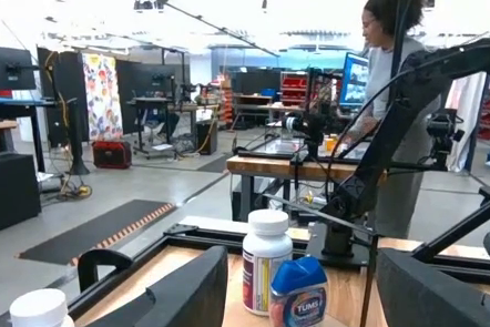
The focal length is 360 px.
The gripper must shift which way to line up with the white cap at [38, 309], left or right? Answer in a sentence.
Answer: For alignment with the white cap at [38, 309], the direction of travel is left.
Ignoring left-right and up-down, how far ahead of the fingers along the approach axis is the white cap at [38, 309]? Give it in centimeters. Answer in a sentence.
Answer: The approach-axis offset between the TCP and the white cap at [38, 309] is 17.0cm.
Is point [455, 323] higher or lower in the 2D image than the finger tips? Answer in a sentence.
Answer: Point [455, 323] is lower in the 2D image.
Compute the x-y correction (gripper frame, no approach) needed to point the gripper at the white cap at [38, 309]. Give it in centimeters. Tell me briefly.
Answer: Shift 22.5cm left and 14.4cm down.
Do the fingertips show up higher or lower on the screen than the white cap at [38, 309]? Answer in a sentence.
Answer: In the image, the fingertips appear higher than the white cap at [38, 309].
